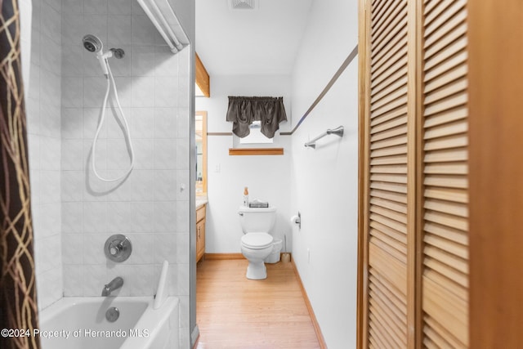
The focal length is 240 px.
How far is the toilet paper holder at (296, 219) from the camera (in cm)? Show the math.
Opposite edges: (299, 211), (299, 229)
Actual span: about 19.8 cm
Apparent span = 229 - 211 = 18 px
Depth = focal length * actual span / apparent span = 240 * 19.8 / 18 = 264.0 cm
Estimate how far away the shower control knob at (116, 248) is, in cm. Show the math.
Opposite edges: (118, 234), (118, 262)
Actual span: about 18.2 cm
Apparent span = 262 - 234 = 28 px
Depth = focal length * actual span / apparent span = 240 * 18.2 / 28 = 156.0 cm
